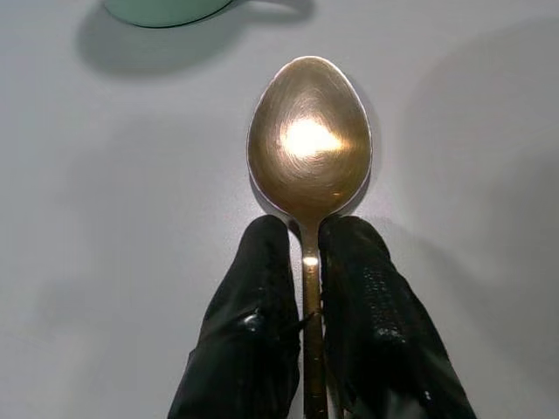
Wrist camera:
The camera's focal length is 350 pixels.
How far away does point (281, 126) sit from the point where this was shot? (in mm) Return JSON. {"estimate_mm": 117}
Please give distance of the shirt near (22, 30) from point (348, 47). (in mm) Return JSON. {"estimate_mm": null}
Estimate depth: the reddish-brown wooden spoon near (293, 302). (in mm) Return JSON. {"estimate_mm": null}
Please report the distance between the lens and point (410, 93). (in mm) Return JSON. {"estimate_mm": 118}
